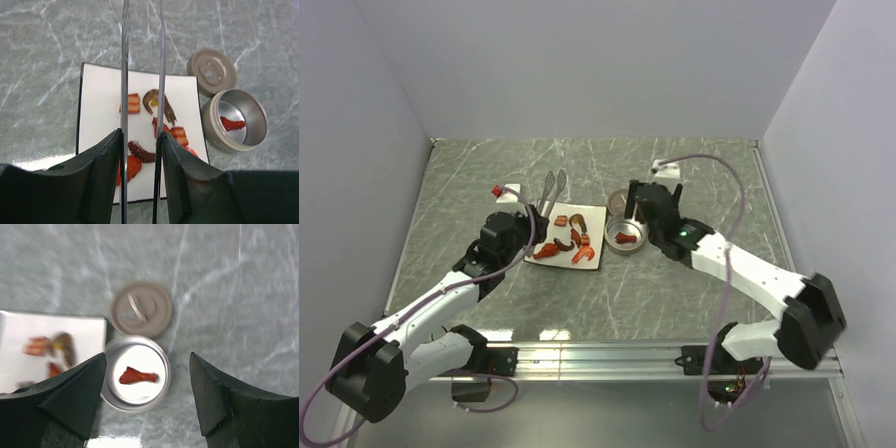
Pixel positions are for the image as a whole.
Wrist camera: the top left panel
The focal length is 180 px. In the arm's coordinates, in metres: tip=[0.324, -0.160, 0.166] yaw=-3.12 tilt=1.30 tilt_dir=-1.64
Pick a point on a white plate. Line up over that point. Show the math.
White plate: at (100, 102)
Going straight down, the gripper lands at: (113, 160)
Error right in the picture ≈ -0.031 m
Error up in the picture ≈ 0.085 m
Picture right, in the arm's axes = (cos(yaw), sin(yaw)) = (cos(-3.12), sin(-3.12)) = (-1.000, -0.022)
Picture up, in the arm's axes = (-sin(yaw), cos(yaw)) = (0.022, -1.000)
Move = error right × picture right + error up × picture up = -0.031 × (-1.000, -0.022) + 0.085 × (0.022, -1.000) = (0.033, -0.084) m
Goal = tip + move = (0.324, -0.160) + (0.033, -0.084) = (0.357, -0.244) m
Distance to move = √(0.033² + (-0.084)²) = 0.090 m
Lined up before the move (within 0.02 m)? 0.090 ≥ 0.02, so no
